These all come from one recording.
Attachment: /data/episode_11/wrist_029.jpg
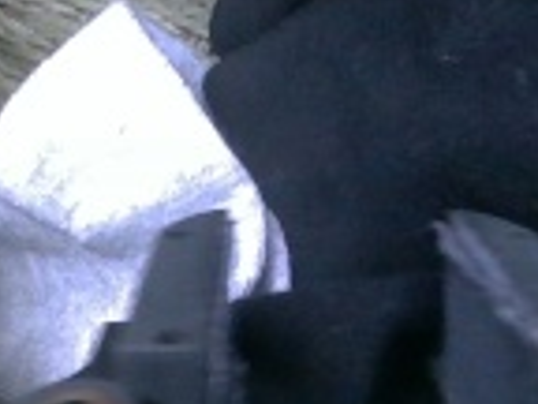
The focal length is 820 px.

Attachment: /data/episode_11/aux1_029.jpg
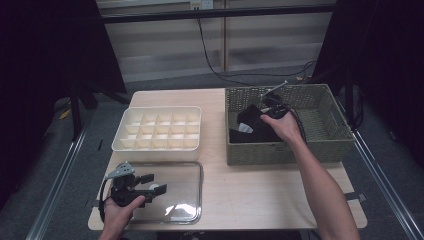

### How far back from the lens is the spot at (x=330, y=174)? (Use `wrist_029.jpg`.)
Measured from the camera, the spot at (x=330, y=174) is 12.4 centimetres away.

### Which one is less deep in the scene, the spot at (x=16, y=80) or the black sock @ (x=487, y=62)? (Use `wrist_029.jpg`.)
Looking at the spot at (x=16, y=80) and the black sock @ (x=487, y=62), the camera sits closer to the black sock @ (x=487, y=62).

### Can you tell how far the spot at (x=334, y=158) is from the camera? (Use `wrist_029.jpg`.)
Looking through the camera, the spot at (x=334, y=158) is about 12.7 centimetres away.

